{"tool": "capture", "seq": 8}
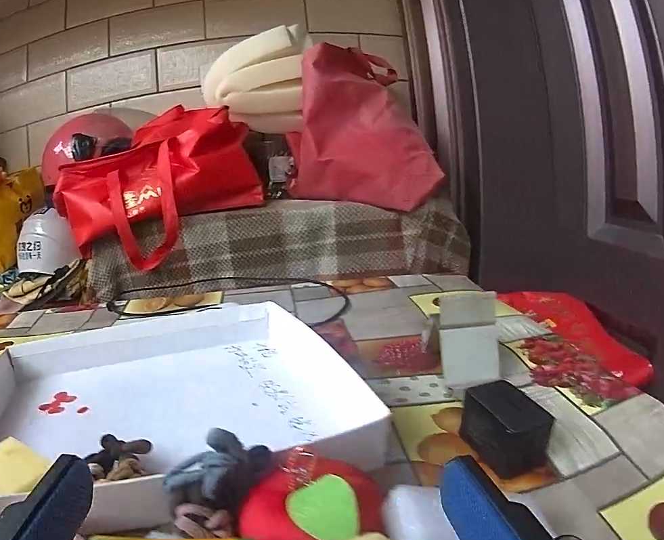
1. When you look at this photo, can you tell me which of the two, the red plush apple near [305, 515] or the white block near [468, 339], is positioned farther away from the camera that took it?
The white block.
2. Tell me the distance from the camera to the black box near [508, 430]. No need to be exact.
225 mm.
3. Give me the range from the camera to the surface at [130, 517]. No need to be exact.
174 mm.
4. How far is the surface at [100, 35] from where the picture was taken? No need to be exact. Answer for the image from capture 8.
916 mm.
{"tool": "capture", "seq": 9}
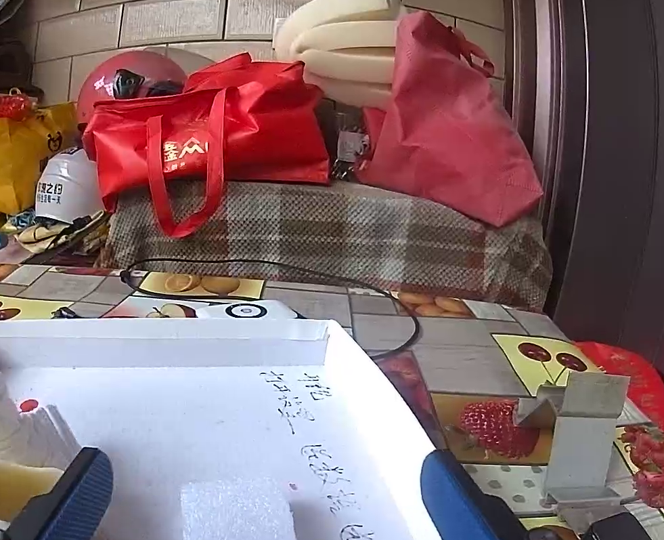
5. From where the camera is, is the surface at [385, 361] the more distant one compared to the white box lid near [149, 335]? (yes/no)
Yes.
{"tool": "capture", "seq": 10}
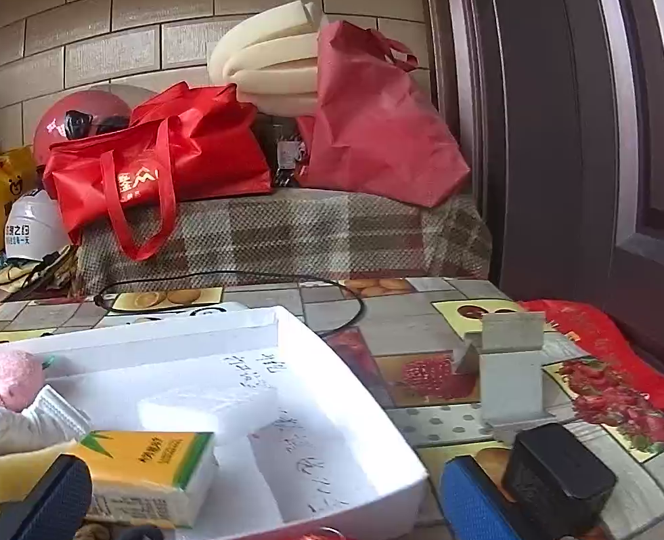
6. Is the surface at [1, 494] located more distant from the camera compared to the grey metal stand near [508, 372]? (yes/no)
No.
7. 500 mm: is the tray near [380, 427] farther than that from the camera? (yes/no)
No.
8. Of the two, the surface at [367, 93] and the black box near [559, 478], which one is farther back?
The surface at [367, 93].
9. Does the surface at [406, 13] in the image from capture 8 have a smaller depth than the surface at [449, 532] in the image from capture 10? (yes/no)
No.
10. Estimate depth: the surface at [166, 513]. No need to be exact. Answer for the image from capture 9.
167 mm.
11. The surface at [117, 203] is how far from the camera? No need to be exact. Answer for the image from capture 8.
685 mm.
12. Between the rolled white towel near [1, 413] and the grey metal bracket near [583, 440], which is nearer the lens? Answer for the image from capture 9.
The rolled white towel.
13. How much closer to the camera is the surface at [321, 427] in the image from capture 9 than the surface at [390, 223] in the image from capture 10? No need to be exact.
418 mm.
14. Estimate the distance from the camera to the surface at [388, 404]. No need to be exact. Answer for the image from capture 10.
308 mm.
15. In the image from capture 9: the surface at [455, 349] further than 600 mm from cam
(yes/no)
No.
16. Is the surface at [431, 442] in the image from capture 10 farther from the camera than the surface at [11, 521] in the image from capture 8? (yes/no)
Yes.
